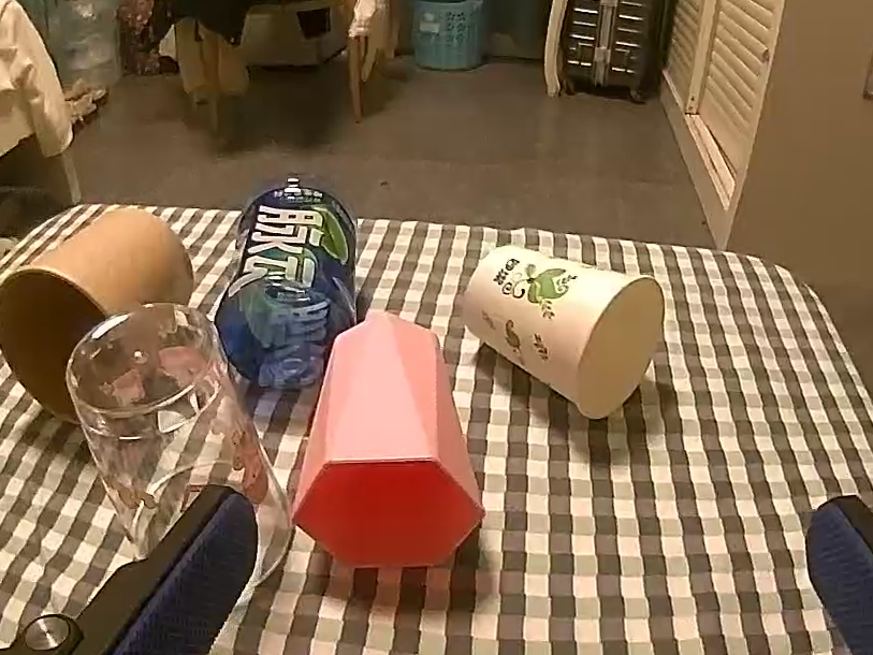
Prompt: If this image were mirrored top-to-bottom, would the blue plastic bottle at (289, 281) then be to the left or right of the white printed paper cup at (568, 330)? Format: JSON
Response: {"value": "left"}

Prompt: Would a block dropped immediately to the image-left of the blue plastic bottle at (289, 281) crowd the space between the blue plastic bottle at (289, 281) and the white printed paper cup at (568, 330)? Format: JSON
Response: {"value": "no"}

